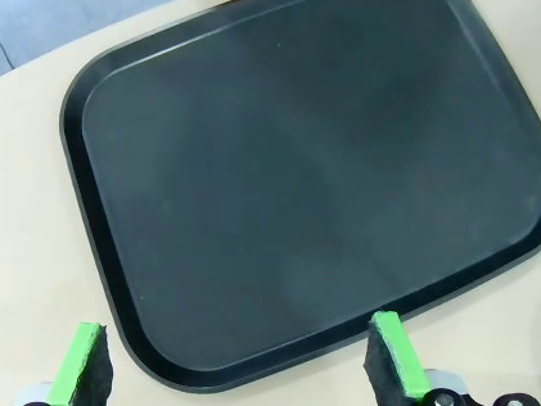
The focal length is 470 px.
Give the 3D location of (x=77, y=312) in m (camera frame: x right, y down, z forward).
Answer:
(-0.139, 0.081, 0.312)

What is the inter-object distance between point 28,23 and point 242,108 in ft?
4.69

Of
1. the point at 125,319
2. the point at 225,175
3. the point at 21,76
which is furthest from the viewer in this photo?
the point at 21,76

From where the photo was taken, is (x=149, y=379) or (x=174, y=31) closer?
(x=149, y=379)

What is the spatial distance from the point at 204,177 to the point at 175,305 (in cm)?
9.2

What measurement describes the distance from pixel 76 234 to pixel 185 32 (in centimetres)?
17.8

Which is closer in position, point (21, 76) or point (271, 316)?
point (271, 316)

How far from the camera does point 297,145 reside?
1.083ft

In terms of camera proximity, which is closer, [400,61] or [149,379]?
[149,379]

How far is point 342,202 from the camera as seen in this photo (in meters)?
0.32

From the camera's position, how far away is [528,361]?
297 mm

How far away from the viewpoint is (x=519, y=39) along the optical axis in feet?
1.15

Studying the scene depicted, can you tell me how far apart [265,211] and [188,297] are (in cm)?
8.0

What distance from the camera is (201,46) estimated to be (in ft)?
1.14

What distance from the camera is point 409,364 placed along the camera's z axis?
0.11 meters

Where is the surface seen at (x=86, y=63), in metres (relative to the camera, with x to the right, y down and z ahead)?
(-0.144, -0.111, 0.337)

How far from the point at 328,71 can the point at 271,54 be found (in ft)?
0.15

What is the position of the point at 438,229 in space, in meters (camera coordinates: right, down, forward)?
(0.120, 0.019, 0.316)

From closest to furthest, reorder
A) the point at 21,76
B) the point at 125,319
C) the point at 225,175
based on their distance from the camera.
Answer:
the point at 125,319 → the point at 225,175 → the point at 21,76

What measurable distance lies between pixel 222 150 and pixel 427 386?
254 millimetres

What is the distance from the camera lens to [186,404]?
299mm

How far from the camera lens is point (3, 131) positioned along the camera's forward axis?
13.48 inches

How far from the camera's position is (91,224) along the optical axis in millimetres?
312
